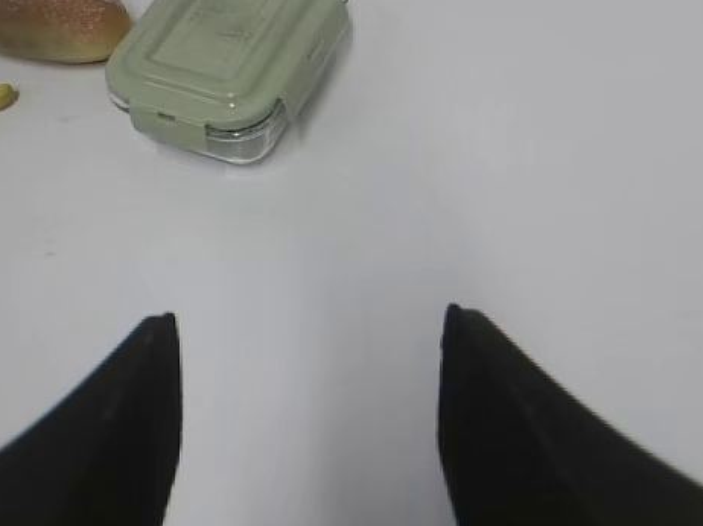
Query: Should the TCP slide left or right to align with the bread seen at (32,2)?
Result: Left.
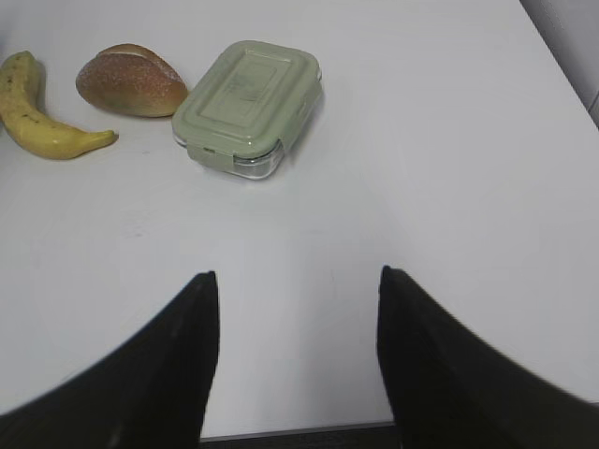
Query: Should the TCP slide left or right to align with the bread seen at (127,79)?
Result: Left.
